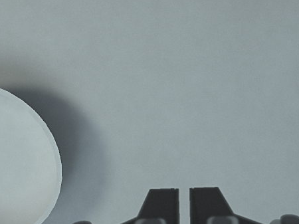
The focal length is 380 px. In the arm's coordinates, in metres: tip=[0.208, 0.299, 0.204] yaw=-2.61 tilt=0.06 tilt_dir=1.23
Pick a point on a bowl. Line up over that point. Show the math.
Bowl: pixel (11, 163)
Spot straight below the gripper: (188, 118)
Error right in the picture ≈ -0.107 m
Error up in the picture ≈ -0.025 m
Picture right, in the arm's axes = (cos(yaw), sin(yaw)) = (cos(-2.61), sin(-2.61)) = (-0.862, -0.507)
Picture up, in the arm's axes = (-sin(yaw), cos(yaw)) = (0.507, -0.862)
Move = error right · picture right + error up · picture up = -0.107 · (-0.862, -0.507) + (-0.025) · (0.507, -0.862) = (0.080, 0.076) m
New position = tip + move = (0.208, 0.299) + (0.080, 0.076) = (0.288, 0.375) m
Length of the move = √(0.080² + 0.076²) = 0.110 m
Lined up already (within 0.02 m)? 0.110 ≥ 0.02, so no
